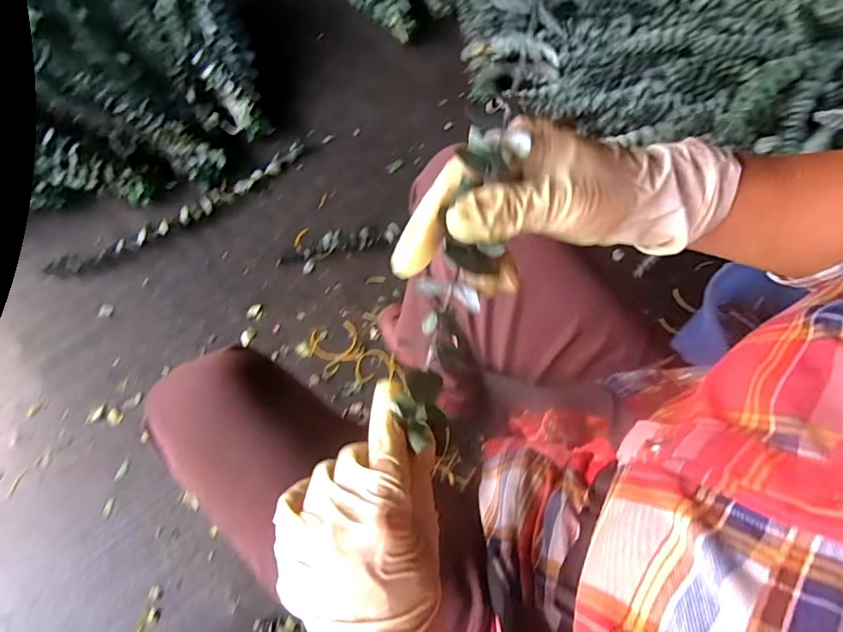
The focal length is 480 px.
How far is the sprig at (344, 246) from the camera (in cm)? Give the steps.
Edge pixels: (277, 265), (398, 225)
Physical size: about 23.7 cm
Size in pixels = sqrt((398 - 277)^2 + (265 - 225)^2) = 127 px
Depth = focal length * physical size / size in pixels = 480 * 23.7 / 127 = 89.6 cm
